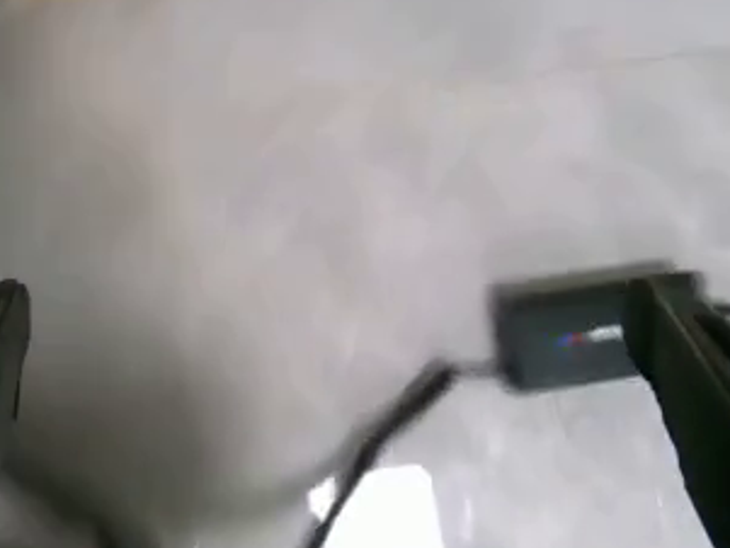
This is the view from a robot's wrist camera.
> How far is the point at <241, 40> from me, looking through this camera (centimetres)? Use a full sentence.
In this image, the depth of the point at <241, 40> is roughly 81.5 centimeters.
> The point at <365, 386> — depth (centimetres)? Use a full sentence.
From where the picture was taken, the point at <365, 386> is about 77.5 centimeters away.
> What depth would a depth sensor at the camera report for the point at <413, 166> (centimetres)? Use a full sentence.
Seen from the camera, the point at <413, 166> lies at a depth of 82.6 centimeters.
